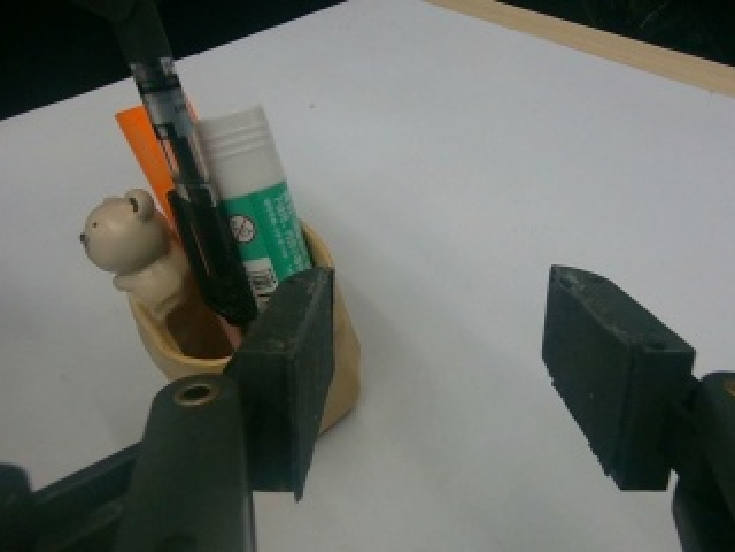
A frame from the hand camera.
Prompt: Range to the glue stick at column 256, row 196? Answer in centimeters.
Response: 16.5 centimeters.

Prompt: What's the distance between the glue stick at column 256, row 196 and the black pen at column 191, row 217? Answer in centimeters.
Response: 2.1 centimeters.

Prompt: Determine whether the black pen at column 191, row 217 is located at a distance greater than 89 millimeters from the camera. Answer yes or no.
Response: Yes.

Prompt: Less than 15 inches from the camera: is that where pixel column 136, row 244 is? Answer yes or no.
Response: Yes.

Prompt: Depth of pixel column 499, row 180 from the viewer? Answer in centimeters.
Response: 31.5 centimeters.

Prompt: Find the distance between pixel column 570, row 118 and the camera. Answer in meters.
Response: 0.355 meters.

